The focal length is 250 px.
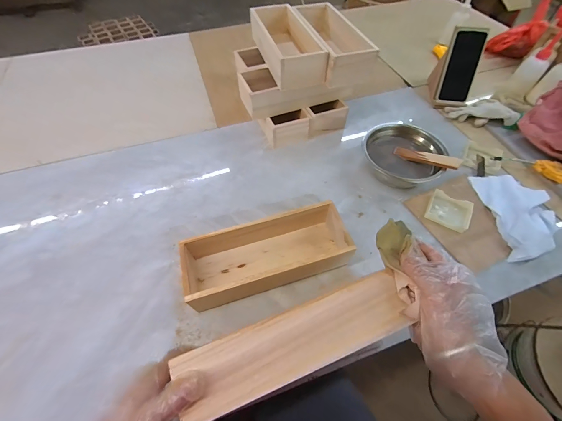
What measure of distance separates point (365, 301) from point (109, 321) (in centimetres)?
39.7

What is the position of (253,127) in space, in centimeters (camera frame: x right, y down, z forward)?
(-7.3, -21.9, 66.4)

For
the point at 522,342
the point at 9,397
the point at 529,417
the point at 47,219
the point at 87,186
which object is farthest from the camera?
the point at 522,342

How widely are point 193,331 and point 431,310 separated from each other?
1.076 feet

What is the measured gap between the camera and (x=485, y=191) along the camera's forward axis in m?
0.531

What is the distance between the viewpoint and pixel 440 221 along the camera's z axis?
49.5 centimetres

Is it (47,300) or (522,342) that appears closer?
(47,300)

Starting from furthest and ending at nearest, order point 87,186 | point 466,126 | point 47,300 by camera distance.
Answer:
1. point 466,126
2. point 87,186
3. point 47,300

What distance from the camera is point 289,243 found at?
46.4 centimetres

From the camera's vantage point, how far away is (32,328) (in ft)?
1.325

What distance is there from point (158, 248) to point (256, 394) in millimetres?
332

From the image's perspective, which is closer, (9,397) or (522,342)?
(9,397)

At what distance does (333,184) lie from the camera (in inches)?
21.99

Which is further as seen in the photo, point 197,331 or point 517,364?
point 517,364

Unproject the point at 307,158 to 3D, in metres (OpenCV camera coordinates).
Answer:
(0.065, -0.124, 0.600)

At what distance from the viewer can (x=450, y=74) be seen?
0.691 meters

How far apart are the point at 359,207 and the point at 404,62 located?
0.988 metres

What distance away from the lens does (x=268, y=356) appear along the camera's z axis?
0.258 m

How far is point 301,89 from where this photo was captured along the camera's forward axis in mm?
563

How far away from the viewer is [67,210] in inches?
20.56

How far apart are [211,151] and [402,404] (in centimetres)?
117.8

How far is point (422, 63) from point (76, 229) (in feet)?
4.447

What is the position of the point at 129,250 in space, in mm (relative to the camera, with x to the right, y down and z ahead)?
(-288, 76, 478)
